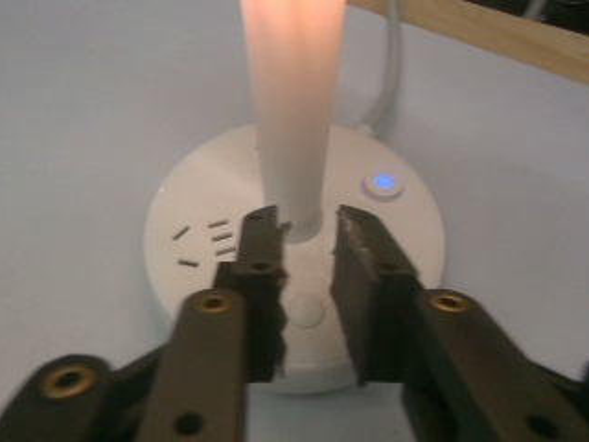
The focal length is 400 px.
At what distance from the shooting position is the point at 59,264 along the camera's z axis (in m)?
0.17

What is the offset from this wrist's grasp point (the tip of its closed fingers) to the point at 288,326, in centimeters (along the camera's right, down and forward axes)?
(-0.4, 2.8, 1.8)

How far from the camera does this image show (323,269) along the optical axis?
142 mm

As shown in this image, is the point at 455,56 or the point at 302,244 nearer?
the point at 302,244

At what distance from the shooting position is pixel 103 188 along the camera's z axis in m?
0.20

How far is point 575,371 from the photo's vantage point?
0.15m

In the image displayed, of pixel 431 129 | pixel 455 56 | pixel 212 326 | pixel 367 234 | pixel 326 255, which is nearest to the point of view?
pixel 212 326

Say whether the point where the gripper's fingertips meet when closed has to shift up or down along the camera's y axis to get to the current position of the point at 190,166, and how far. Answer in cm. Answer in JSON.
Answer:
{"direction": "up", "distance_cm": 3.0}

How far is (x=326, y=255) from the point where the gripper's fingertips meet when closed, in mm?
34

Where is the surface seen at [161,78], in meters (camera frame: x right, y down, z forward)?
(-0.086, -0.091, 0.250)

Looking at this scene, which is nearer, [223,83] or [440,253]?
[440,253]

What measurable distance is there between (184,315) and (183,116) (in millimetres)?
186

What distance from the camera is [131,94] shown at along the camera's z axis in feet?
0.79

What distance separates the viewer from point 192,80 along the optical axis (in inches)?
9.85

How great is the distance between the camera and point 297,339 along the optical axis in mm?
128

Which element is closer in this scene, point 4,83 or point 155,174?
point 155,174

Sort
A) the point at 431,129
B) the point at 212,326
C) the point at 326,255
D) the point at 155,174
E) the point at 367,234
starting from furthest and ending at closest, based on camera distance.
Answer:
the point at 431,129
the point at 155,174
the point at 326,255
the point at 367,234
the point at 212,326

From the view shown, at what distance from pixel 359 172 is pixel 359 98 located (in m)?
0.09

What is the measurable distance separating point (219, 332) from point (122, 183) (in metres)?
0.16

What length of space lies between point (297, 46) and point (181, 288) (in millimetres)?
95

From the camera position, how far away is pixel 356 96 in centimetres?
24.4

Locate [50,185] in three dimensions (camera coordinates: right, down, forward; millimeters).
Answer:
(-126, -19, 198)

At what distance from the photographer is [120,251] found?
177 mm

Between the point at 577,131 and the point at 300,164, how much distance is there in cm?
21.0

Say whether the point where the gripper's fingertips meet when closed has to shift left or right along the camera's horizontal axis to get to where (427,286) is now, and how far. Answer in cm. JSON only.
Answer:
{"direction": "right", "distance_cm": 4.4}

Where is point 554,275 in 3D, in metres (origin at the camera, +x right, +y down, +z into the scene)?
(0.111, 0.023, 0.178)

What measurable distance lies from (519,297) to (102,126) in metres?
0.23
